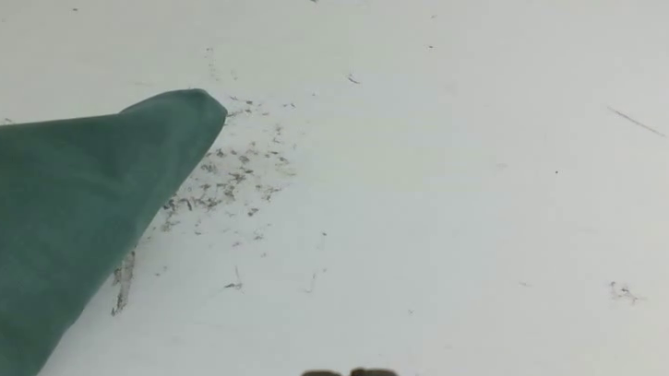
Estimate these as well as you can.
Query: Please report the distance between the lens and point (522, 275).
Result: 14.3 in.
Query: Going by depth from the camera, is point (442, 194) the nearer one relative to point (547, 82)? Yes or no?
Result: Yes.
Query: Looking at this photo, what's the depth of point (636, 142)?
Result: 18.1 in.
